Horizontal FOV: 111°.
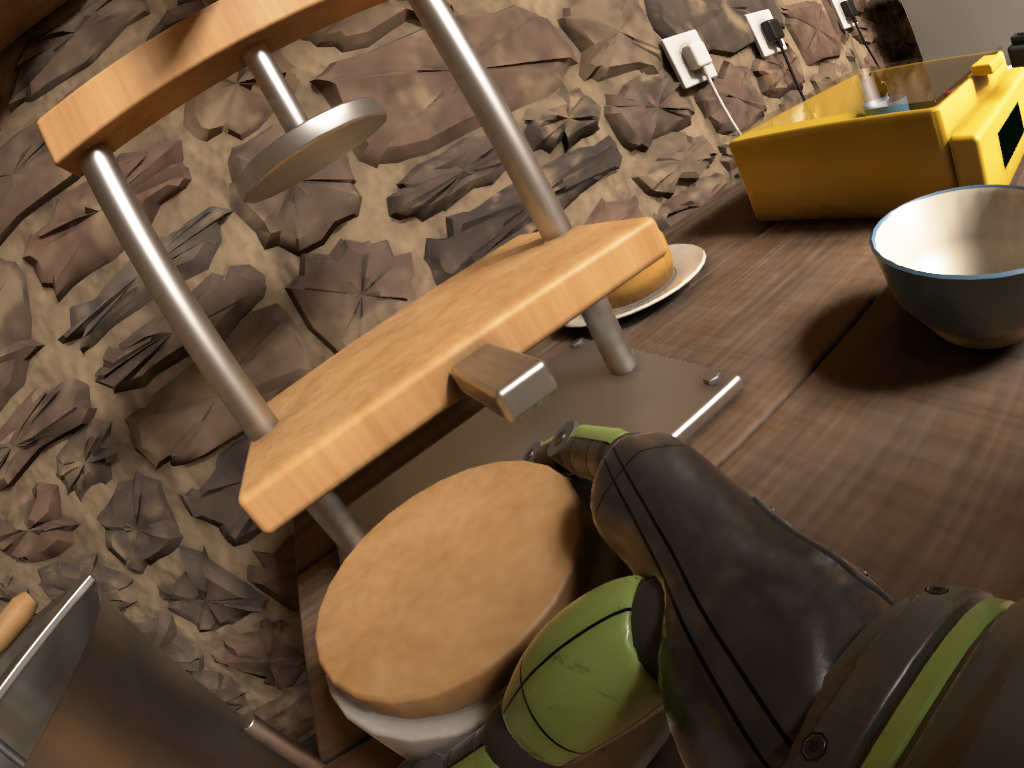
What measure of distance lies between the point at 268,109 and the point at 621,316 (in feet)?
1.44

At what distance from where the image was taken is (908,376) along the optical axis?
0.24m

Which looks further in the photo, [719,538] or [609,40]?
[609,40]

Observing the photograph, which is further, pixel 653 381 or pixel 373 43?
pixel 373 43

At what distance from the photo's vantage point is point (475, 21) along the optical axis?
0.54 m

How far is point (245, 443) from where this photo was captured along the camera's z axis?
0.54m

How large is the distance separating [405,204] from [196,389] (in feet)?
1.02

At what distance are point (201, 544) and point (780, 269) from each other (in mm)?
698

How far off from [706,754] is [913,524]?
6.86 inches

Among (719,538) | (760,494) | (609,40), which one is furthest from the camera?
(609,40)

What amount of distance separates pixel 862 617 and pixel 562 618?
0.06 meters

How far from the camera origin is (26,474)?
437 millimetres

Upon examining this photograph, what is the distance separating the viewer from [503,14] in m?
0.55

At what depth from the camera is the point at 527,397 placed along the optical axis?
0.19 m

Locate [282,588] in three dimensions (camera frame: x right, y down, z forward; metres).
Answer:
(-0.288, 0.256, 0.584)

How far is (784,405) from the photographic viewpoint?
0.915 feet

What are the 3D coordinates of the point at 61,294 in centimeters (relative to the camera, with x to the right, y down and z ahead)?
(-49.6, -9.9, 42.6)

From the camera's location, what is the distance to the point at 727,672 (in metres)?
0.07

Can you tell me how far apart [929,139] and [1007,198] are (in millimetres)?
123

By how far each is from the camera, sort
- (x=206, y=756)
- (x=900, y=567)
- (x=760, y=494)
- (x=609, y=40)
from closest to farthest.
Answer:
(x=900, y=567)
(x=760, y=494)
(x=206, y=756)
(x=609, y=40)

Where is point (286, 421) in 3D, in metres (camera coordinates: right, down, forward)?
(-0.131, 0.022, 0.287)

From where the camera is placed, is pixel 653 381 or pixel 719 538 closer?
pixel 719 538

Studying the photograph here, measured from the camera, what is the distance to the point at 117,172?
22.6cm
